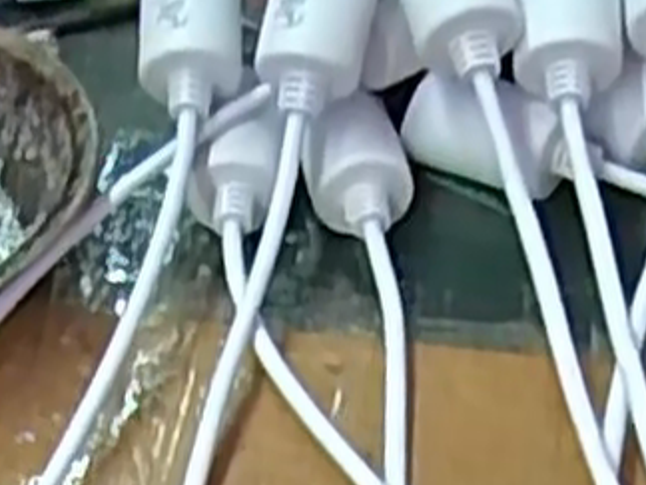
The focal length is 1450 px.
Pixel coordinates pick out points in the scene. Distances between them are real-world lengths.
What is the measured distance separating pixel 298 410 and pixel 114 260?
3.37 inches

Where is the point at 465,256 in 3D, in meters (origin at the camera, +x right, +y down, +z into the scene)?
(0.039, 0.004, 0.407)

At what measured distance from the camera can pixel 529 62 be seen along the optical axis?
15.57 inches

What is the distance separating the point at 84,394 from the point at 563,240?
0.14 m

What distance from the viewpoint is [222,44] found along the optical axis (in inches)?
15.28

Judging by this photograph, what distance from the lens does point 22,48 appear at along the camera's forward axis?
406mm

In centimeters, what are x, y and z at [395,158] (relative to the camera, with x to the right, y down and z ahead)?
(1.9, -2.3, 40.3)

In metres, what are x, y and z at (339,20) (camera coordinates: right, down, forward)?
(0.004, -0.056, 0.381)

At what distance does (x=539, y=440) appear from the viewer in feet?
1.16

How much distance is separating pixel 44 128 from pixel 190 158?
45 millimetres

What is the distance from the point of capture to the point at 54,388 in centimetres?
36.5

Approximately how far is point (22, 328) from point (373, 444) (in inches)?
3.86

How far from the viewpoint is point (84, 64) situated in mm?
473

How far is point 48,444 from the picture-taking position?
35.1 centimetres

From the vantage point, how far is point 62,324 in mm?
378

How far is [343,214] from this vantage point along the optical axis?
401 millimetres
